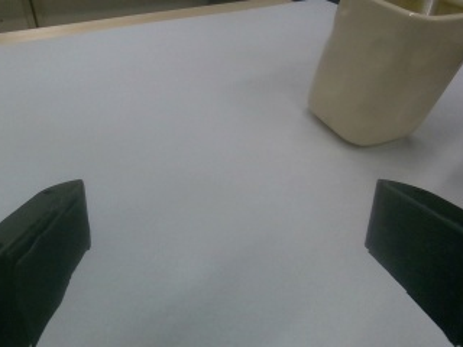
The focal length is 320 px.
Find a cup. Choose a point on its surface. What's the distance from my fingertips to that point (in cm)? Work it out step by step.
Where the fingertips would meet: pixel (222, 194), depth ≈ 11.4 cm
Cup: pixel (388, 68), depth ≈ 21.6 cm
Ahead = object depth − fingertip depth = 21.6 − 11.4 = 10.2 cm
Right of the fingertips ≈ 12.4 cm
Down from the fingertips ≈ -8.0 cm
Distance = √(ahead² + right² + down²) = √(10.2² + 12.4² + (-8.0)²) = 17.9 cm
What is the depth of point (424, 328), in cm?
16.0
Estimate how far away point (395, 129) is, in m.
0.26
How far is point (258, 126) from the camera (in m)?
0.28
